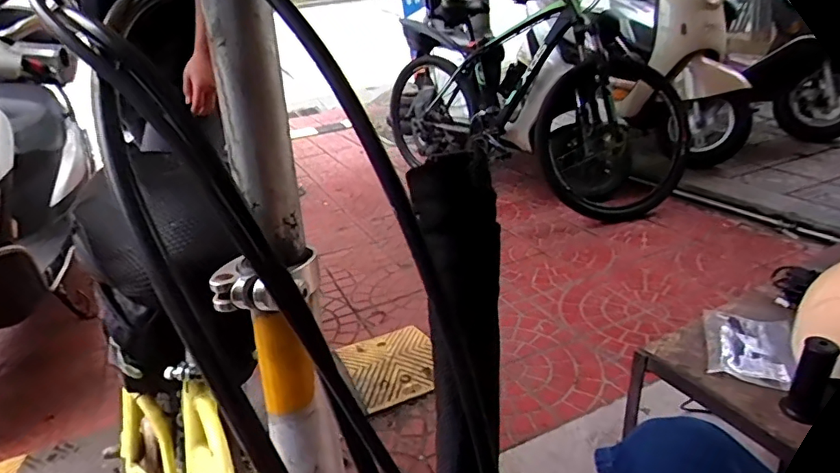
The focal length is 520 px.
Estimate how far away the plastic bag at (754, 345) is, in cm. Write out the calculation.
Edge pixels: (706, 364), (795, 364)
Real size ≈ 13.7 cm
Size in pixels = 795 − 706 = 89 px
Distance from the camera = focal length × real size ÷ size in pixels = 520 × 13.7 ÷ 89 = 80.0 cm
